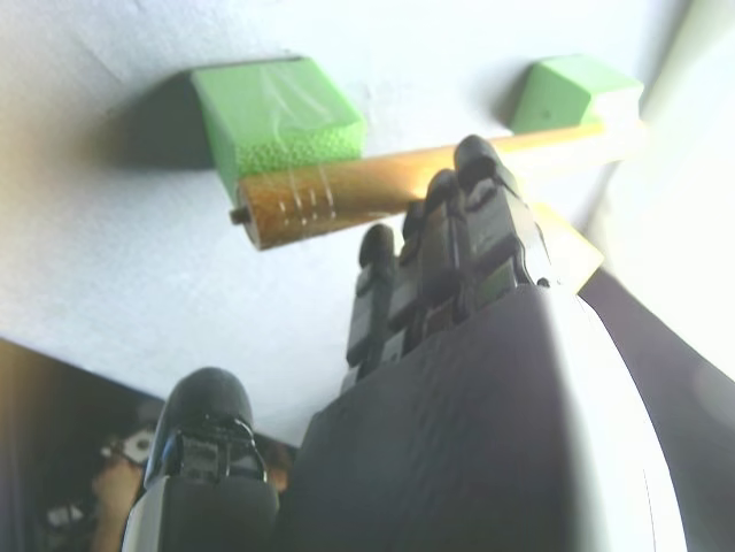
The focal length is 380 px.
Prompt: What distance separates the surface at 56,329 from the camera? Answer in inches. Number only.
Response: 9.2

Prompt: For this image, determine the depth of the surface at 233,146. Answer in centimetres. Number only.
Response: 13.4

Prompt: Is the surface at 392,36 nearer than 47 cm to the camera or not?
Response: yep

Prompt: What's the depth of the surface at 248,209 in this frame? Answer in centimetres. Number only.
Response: 13.6

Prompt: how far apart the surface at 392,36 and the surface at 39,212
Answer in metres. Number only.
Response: 0.201

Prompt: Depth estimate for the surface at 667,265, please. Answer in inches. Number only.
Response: 15.7

